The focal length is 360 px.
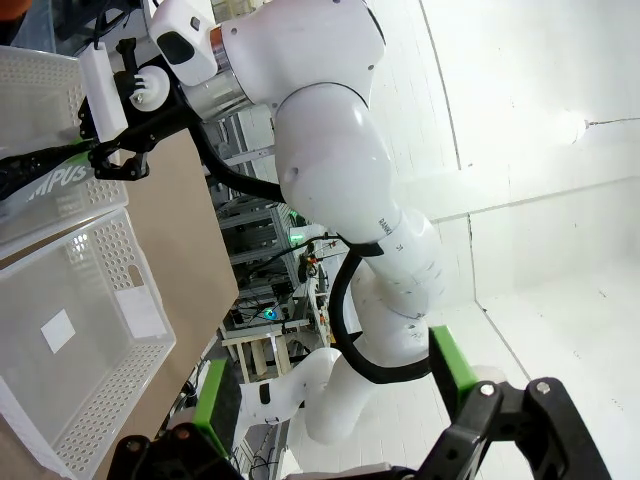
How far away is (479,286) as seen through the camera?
14.296ft

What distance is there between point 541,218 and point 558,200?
13.40 inches

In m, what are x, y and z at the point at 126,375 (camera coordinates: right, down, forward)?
(-0.254, 0.173, 0.426)

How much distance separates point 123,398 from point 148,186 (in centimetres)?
41.2

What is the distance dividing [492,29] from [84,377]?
446.7cm

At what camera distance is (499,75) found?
338.9cm

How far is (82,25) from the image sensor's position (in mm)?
1243

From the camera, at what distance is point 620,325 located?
117.88 inches

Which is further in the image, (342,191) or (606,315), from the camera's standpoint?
(606,315)

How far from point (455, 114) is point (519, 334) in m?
2.582

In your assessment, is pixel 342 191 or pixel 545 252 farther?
pixel 545 252

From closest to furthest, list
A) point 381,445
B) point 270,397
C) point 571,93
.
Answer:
point 270,397, point 381,445, point 571,93

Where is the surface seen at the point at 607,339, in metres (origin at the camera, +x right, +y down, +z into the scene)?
(3.206, 0.999, 2.941)

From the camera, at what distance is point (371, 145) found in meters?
0.265

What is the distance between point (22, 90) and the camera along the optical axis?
33.5 centimetres

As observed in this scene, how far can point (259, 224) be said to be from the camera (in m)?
2.928

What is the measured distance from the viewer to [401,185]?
3.955m

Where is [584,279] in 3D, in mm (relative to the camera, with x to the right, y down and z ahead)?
(3670, 428, 3948)

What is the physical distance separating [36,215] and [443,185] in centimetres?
406.6

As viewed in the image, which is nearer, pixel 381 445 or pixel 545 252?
pixel 381 445

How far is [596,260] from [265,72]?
5638 mm

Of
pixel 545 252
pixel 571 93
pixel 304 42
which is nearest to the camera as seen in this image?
pixel 304 42

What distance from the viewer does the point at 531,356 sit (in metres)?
3.249
